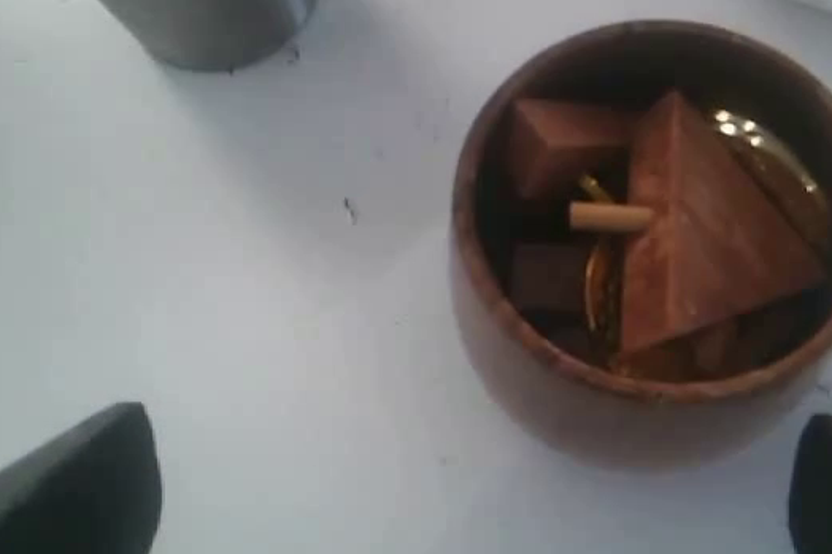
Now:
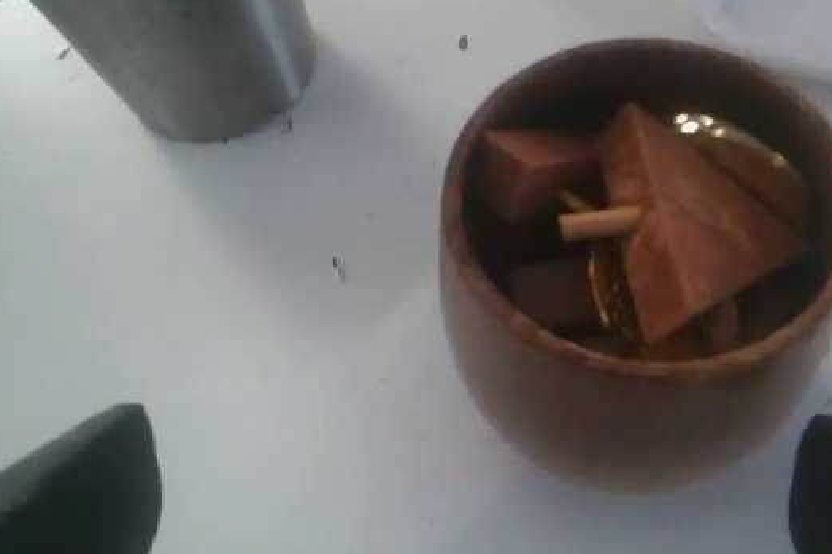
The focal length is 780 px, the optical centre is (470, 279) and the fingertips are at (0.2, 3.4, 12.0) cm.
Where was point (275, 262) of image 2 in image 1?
[286, 201]
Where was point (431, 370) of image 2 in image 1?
[444, 318]
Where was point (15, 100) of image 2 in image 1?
[16, 19]
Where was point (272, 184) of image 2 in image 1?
[280, 118]
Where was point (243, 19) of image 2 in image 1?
out of view
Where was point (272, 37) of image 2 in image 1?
out of view
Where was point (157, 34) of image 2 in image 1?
out of view
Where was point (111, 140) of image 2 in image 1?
[114, 66]
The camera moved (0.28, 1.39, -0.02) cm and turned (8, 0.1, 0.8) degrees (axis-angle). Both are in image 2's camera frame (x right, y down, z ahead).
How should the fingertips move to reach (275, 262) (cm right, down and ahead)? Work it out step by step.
In image 1: (286, 201)
Lens distortion: small
With the camera's turn undone = (286, 201) rotated by (-8, -0.1, -0.8) degrees = (285, 313)
Shift in y = 313 − 262 = 51 px
Pixels from centre = 313 − 279 = 34 px
Depth = (focal length × move down − pixels from centre × move ahead) / shift = (780 × 1.39 − 34 × (-0.02)) / 51 = (1084.2 − (-0.68)) / 51 = 1084.88 / 51 = 21.3 cm
Right of the camera = (x − centre x) × depth / focal length = (275 − 470) × 21.3 / 780 = -5.3 cm
Down from the camera = (y − centre y) × depth / focal length = (262 − 279) × 21.3 / 780 = -0.5 cm
From the fingertips = (right, down, depth) − fingertips = (-5.3, -0.5, 21.3) − (0.2, 3.4, 12.0) = (-5.5, -3.9, 9.3) cm
Between the fingers? no
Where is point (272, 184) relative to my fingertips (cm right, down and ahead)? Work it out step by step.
In image 1: (280, 118)
Lens distortion: small
With the camera's turn undone = (280, 118) rotated by (-8, -0.1, -0.8) degrees = (281, 232)
Shift in y = 232 − 184 = 48 px
Pixels from centre = 232 − 279 = -47 px
Depth = (focal length × move down − pixels from centre × move ahead) / shift = (780 × 1.39 − (-47) × (-0.02)) / 48 = (1084.2 − 0.94) / 48 = 1083.26 / 48 = 22.6 cm
Right of the camera = (x − centre x) × depth / focal length = (272 − 470) × 22.6 / 780 = -5.7 cm
Down from the camera = (y − centre y) × depth / focal length = (184 − 279) × 22.6 / 780 = -2.8 cm
From the fingertips = (right, down, depth) − fingertips = (-5.7, -2.8, 22.6) − (0.2, 3.4, 12.0) = (-5.9, -6.2, 10.6) cm
Between the fingers? no
